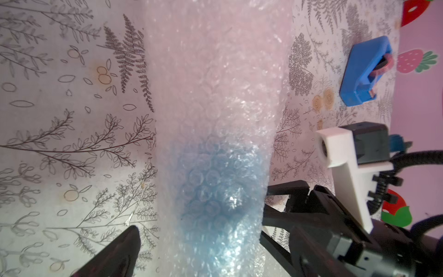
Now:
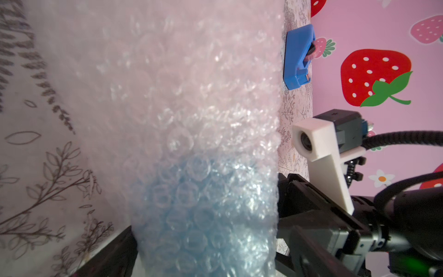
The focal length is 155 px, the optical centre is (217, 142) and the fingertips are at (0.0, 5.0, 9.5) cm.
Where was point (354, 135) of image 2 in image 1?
[377, 148]
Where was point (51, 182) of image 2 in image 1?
[135, 134]
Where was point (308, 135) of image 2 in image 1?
[324, 140]
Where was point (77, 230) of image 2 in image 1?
[141, 165]
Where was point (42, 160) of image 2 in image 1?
[134, 121]
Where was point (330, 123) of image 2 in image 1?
[348, 131]
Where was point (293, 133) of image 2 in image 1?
[319, 142]
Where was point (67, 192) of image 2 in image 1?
[141, 142]
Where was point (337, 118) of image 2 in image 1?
[359, 128]
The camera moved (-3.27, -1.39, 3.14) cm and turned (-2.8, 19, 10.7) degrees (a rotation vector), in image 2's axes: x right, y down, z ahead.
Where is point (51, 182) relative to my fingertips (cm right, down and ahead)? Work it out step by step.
Same point in image 1: (135, 134)
Lens distortion: small
Without the rotation = (135, 134) rotated by (2.8, -19, -10.7) degrees = (51, 149)
Parallax in y = 149 − 182 = -33 px
Pixels from centre = 149 − 142 = 7 px
Depth = (focal length × move down − pixels from centre × move ahead) ÷ parallax = (155 × (-1.39) − 7 × 3.14) ÷ (-33) = (-215.45 − 21.98) ÷ (-33) = -237.43 ÷ (-33) = 7.2 cm
Right of the camera = (x − centre x) × depth ÷ focal length = (51 − 217) × 7.2 ÷ 155 = -7.7 cm
Down from the camera = (y − centre y) × depth ÷ focal length = (182 − 142) × 7.2 ÷ 155 = 1.9 cm
From the fingertips = (right, down, depth) − fingertips = (-7.7, 1.9, 7.2) − (0.0, 5.0, 9.5) = (-7.7, -3.1, -2.3) cm
Would the fingertips close on that exact spot? no
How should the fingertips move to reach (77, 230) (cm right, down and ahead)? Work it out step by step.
Same point in image 1: (141, 165)
Lens distortion: small
Without the rotation = (141, 165) rotated by (2.8, -19, -10.7) degrees = (70, 185)
Parallax in y = 185 − 230 = -45 px
Pixels from centre = 185 − 142 = 43 px
Depth = (focal length × move down − pixels from centre × move ahead) ÷ parallax = (155 × (-1.39) − 43 × 3.14) ÷ (-45) = (-215.45 − 135.02) ÷ (-45) = -350.47 ÷ (-45) = 7.8 cm
Right of the camera ≈ -7.0 cm
Down from the camera ≈ 4.1 cm
From the fingertips = (right, down, depth) − fingertips = (-7.0, 4.1, 7.8) − (0.0, 5.0, 9.5) = (-7.0, -0.9, -1.7) cm
Would the fingertips close on that exact spot? no
